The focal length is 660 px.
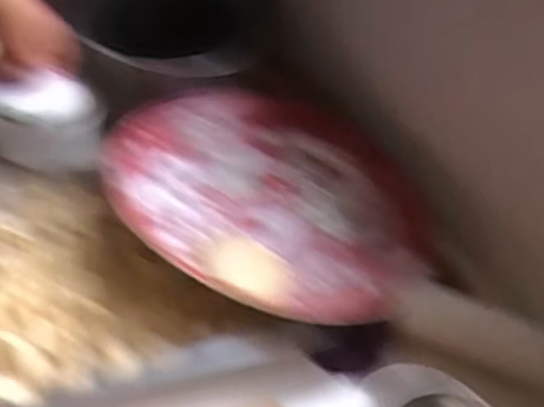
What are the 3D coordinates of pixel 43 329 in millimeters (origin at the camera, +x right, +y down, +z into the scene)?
(-211, 117, 613)

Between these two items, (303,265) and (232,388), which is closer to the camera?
(232,388)

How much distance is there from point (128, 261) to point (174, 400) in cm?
17.2

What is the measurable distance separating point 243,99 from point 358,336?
1.245 feet

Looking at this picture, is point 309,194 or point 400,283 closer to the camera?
point 400,283

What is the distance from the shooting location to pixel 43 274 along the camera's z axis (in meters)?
0.670

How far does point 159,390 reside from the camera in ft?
1.880

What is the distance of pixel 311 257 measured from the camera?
0.698 metres

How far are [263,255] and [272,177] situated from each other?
12.9 centimetres

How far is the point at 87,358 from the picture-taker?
61.3 centimetres

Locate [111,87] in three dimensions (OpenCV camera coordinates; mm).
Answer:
(-204, -147, 844)

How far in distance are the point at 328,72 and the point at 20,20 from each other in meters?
0.385

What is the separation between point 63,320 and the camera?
624mm

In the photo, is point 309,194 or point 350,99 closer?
point 309,194

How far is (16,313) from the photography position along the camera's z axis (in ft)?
2.005

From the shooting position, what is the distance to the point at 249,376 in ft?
1.935

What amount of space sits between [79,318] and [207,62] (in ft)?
1.134

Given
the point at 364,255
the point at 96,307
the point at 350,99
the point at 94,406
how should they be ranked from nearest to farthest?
the point at 94,406 → the point at 96,307 → the point at 364,255 → the point at 350,99

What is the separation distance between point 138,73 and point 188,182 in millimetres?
160

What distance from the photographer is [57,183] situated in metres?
0.748

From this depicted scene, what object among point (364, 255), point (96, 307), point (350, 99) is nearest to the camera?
point (96, 307)

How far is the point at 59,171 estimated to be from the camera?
29.60 inches

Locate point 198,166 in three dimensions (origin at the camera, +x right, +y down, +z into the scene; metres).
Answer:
(-0.085, -0.043, 0.765)
